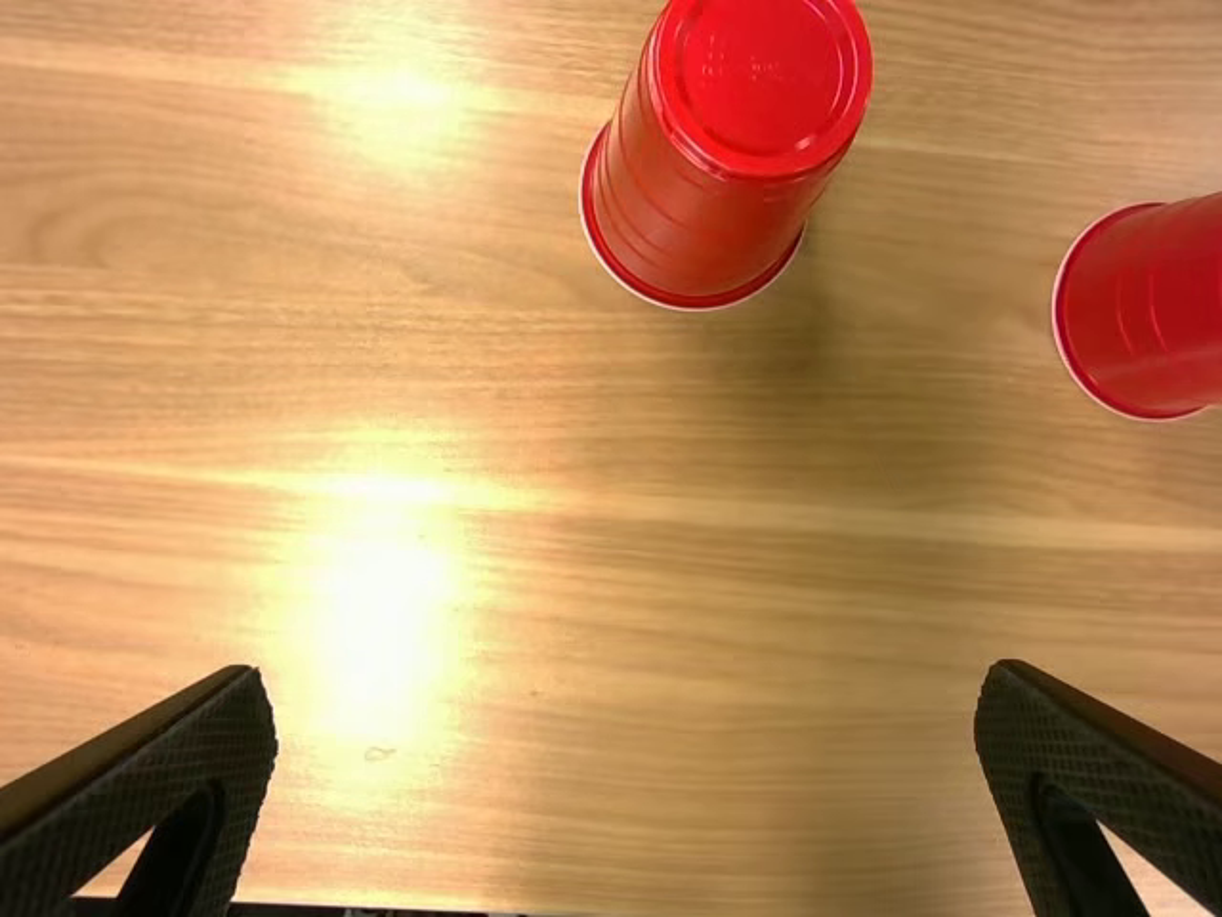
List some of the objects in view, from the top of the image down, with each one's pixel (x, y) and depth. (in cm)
red plastic cup: [703, 182], 21.4 cm
red plastic cup: [1137, 300], 28.7 cm

